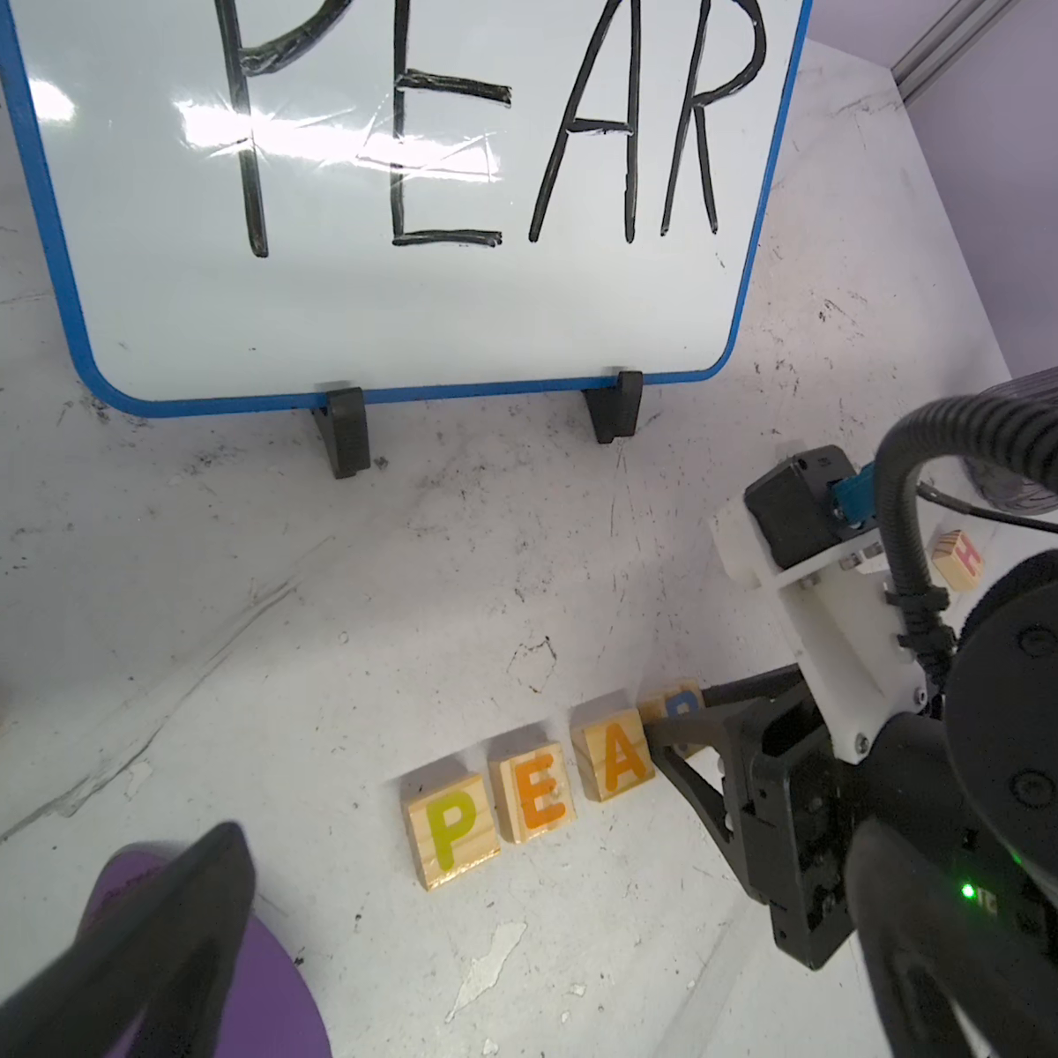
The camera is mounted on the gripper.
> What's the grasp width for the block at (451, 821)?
3.1 cm.
